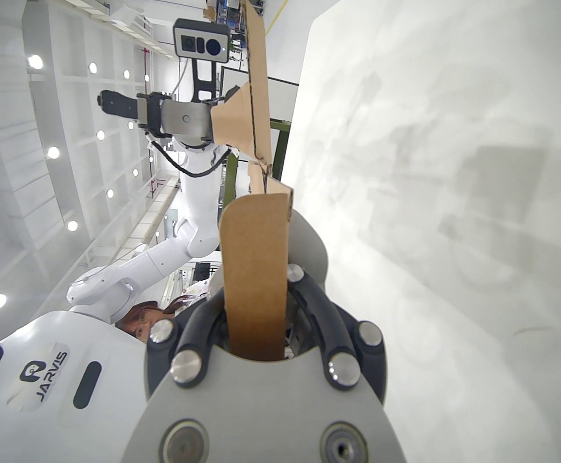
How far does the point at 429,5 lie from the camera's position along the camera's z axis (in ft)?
0.646

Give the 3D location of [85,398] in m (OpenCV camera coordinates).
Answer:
(-0.286, 0.269, 0.270)

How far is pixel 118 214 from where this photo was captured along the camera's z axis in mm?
5525

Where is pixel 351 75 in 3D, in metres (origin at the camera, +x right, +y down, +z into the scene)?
(0.125, -0.242, 0.337)

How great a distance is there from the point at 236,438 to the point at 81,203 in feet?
19.500

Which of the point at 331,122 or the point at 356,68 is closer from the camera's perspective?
the point at 356,68

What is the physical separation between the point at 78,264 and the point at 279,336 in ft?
20.111

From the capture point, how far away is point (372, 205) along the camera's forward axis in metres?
0.285

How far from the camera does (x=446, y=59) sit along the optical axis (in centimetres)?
18.5

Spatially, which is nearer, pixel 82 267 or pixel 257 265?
pixel 257 265

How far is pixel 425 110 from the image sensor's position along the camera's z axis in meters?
0.210

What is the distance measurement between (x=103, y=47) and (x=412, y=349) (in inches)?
269.73

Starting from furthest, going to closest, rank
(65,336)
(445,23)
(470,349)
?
1. (65,336)
2. (445,23)
3. (470,349)

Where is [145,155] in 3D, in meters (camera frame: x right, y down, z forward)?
(-4.126, -2.004, 6.386)

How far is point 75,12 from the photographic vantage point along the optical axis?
128.31 inches

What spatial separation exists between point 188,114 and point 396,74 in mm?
263

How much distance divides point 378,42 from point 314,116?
20.3 centimetres

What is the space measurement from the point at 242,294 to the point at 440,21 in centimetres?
31.3

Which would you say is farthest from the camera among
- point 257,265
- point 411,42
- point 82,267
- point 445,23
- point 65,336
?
point 82,267

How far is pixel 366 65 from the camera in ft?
0.987

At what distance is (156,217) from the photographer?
239.77 inches

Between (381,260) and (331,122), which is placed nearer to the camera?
(381,260)

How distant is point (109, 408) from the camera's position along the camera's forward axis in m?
0.283
